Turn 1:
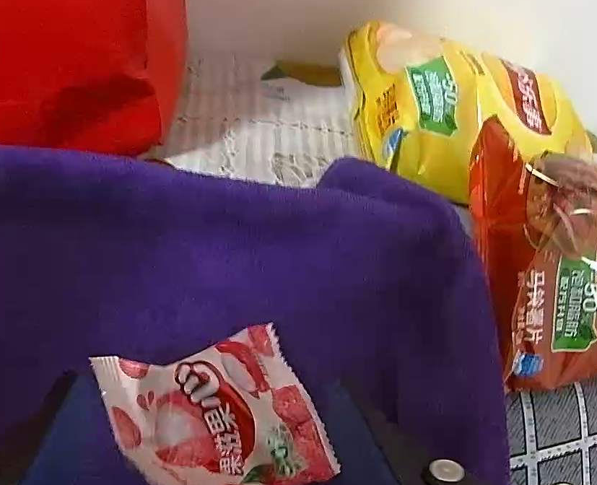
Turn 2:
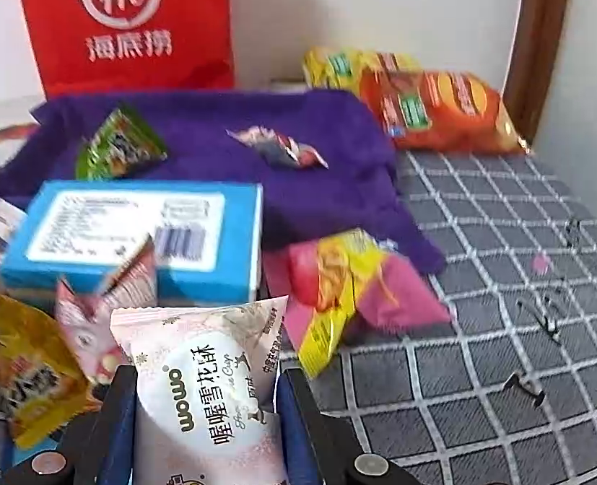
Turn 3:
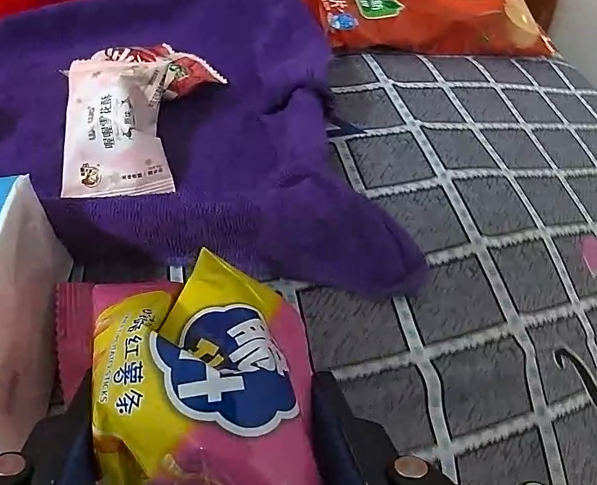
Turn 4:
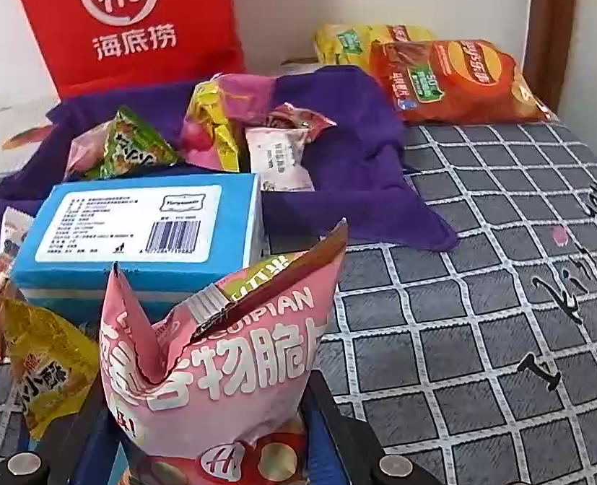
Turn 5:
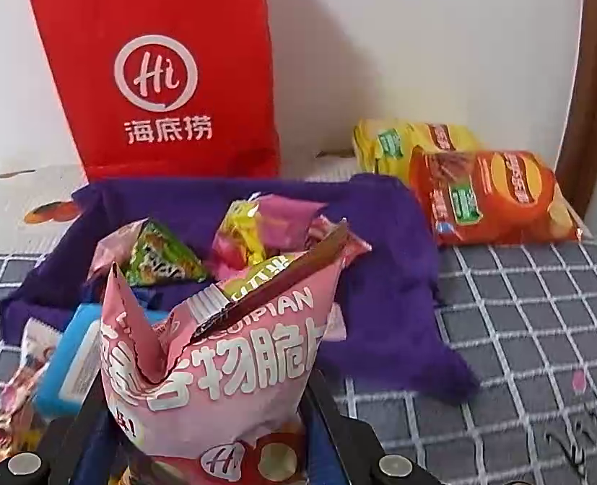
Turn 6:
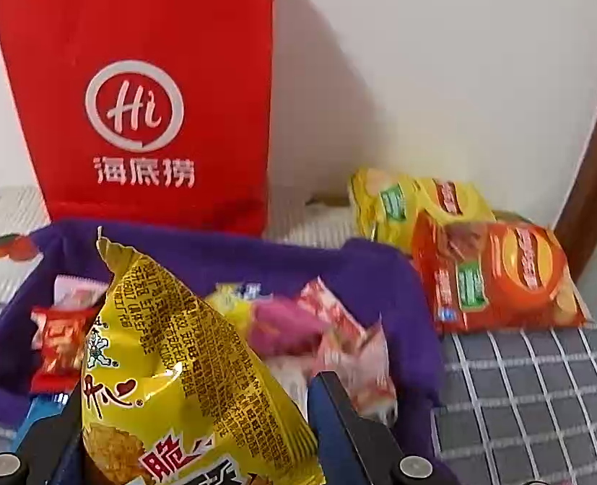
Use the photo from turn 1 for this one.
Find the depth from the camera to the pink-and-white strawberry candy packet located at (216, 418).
About 0.134 m
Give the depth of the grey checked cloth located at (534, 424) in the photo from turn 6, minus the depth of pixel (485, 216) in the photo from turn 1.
0.135 m
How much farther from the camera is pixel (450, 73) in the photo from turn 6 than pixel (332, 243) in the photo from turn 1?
0.291 m
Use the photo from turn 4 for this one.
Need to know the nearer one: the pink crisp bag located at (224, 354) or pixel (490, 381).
The pink crisp bag located at (224, 354)
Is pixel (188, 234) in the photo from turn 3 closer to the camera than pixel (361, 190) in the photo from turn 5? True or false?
True
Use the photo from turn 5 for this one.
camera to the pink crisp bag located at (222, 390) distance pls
About 0.082 m
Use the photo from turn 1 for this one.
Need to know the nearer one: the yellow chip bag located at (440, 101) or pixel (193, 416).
Pixel (193, 416)
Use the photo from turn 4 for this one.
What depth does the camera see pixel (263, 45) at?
About 0.577 m
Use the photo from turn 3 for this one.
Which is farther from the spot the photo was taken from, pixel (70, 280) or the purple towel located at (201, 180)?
The purple towel located at (201, 180)
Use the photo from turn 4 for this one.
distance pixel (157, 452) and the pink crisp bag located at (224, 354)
About 0.029 m
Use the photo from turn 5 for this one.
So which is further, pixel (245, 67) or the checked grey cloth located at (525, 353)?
Pixel (245, 67)
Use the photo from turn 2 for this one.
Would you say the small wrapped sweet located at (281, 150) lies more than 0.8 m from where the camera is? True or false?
False
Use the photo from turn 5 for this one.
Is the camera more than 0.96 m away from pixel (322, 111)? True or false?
False
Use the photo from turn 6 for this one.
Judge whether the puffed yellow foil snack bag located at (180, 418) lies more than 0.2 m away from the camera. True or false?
False
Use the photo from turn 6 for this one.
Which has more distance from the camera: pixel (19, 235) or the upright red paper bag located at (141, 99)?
Pixel (19, 235)
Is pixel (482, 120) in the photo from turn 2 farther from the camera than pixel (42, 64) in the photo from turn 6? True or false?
True
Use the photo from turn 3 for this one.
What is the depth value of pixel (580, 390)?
About 0.148 m
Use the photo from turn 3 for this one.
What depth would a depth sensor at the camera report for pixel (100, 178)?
About 0.181 m
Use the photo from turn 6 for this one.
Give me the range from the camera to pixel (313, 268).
About 0.407 m
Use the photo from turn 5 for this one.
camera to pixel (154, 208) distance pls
About 0.463 m
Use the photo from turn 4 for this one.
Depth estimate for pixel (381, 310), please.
About 0.279 m
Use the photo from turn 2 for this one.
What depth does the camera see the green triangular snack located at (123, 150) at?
About 0.357 m
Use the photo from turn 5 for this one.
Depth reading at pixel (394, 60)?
About 0.537 m
